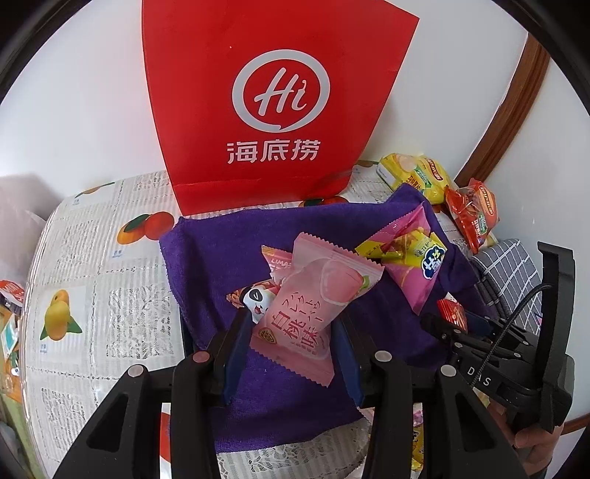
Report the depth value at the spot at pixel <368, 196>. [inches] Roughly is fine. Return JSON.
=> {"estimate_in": 13}
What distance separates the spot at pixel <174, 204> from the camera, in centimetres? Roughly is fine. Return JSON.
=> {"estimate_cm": 27}
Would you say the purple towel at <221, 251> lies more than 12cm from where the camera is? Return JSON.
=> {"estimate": true}
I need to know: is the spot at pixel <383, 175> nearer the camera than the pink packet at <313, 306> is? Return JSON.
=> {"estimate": false}
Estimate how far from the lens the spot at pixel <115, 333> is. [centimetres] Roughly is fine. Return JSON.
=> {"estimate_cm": 17}
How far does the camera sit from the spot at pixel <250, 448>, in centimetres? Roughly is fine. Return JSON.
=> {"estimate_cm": 11}
